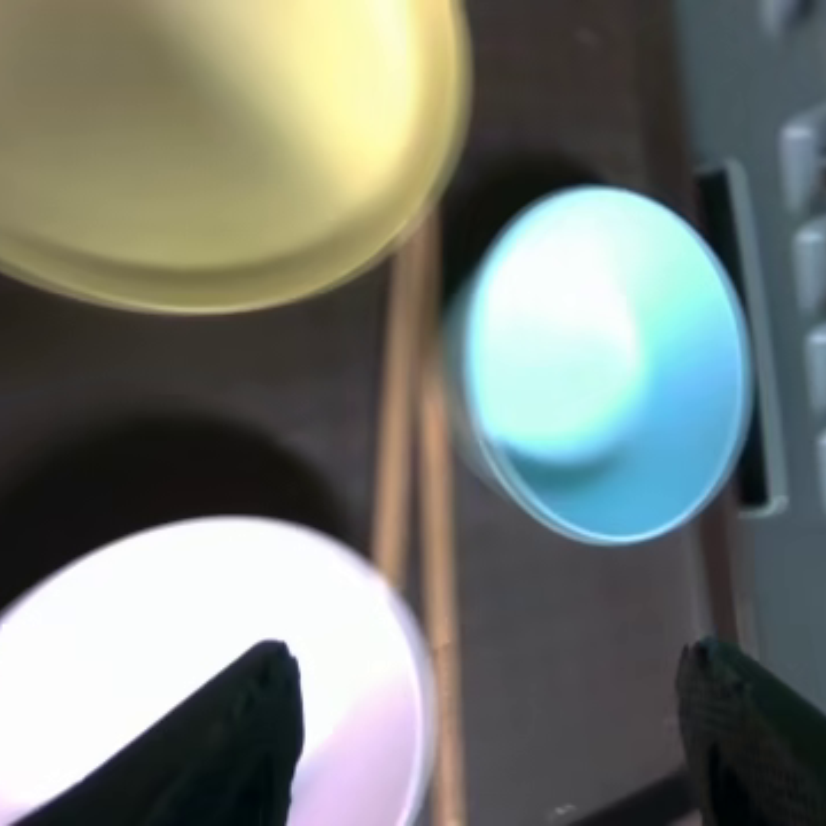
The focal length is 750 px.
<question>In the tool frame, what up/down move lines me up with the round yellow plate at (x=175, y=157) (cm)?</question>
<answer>4.3 centimeters up</answer>
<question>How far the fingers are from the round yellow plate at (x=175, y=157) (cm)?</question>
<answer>Around 19.8 centimeters</answer>
